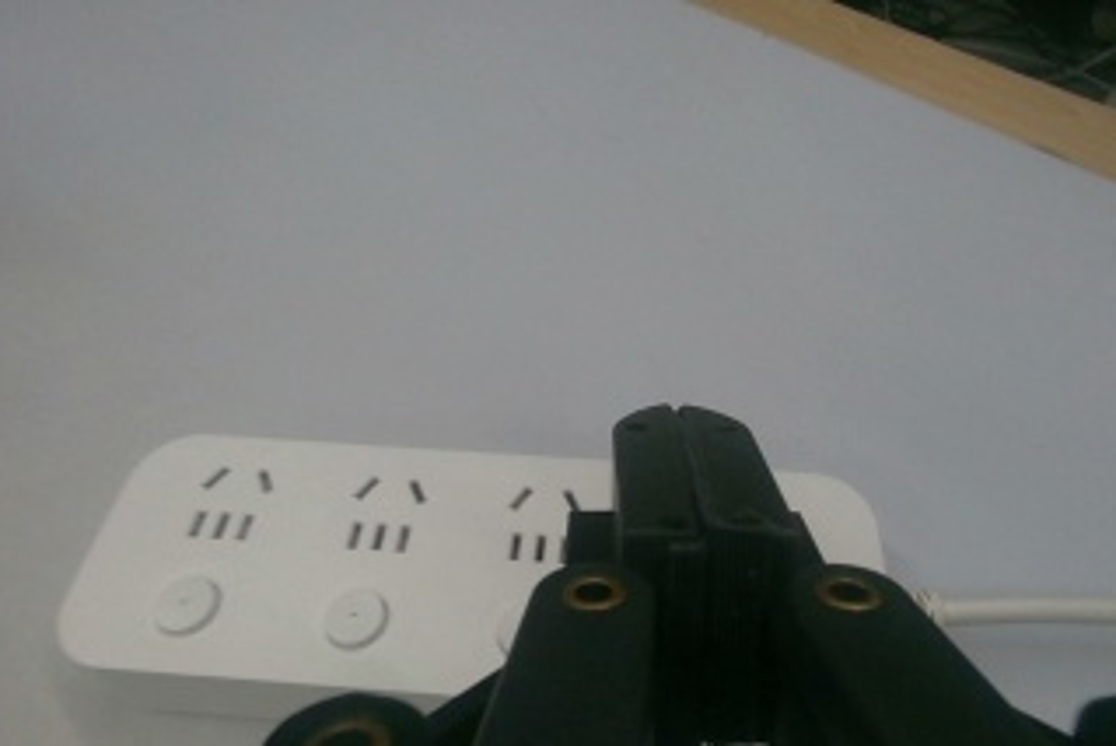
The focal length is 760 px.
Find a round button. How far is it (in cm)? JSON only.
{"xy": [355, 621], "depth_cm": 18.1}
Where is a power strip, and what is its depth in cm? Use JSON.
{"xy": [309, 569], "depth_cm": 19.2}
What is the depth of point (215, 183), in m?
0.33
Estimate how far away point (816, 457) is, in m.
0.25
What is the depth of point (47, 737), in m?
0.20
